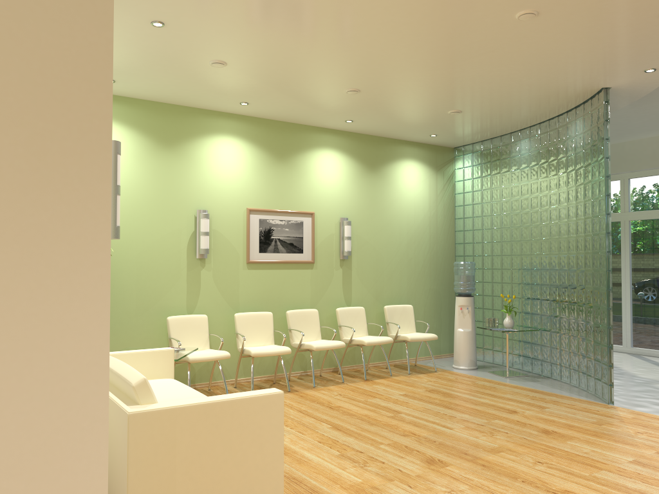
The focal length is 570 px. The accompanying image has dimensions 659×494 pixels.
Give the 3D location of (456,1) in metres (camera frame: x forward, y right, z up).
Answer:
(4.09, 0.91, 1.76)

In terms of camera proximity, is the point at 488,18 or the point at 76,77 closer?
the point at 76,77

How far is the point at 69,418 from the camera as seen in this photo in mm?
2259

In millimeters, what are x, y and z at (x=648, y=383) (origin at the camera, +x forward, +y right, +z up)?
(7030, 3928, -1684)

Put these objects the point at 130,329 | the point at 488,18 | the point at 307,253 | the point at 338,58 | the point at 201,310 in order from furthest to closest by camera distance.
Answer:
the point at 307,253 → the point at 201,310 → the point at 130,329 → the point at 338,58 → the point at 488,18

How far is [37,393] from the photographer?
2200 mm

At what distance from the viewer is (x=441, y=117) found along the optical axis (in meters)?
7.30

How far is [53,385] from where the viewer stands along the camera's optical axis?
223 cm

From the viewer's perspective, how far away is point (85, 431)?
2.29 meters

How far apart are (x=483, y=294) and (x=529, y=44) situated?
14.8 feet

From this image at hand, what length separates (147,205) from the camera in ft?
21.3

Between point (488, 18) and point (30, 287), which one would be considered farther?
point (488, 18)

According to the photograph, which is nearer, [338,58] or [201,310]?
[338,58]

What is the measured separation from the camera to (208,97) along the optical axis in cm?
644

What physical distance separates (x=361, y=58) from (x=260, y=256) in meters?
3.00

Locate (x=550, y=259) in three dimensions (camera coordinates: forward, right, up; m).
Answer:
(7.36, 2.85, -0.16)

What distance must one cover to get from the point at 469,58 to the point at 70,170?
4003 mm

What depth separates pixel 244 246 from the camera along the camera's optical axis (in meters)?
7.15

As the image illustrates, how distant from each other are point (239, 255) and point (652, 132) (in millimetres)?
6565

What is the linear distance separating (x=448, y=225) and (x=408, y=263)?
1046 millimetres

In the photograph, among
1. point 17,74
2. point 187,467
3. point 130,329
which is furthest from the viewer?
point 130,329

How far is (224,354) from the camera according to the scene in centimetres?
622

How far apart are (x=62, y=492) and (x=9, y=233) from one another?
40.5 inches
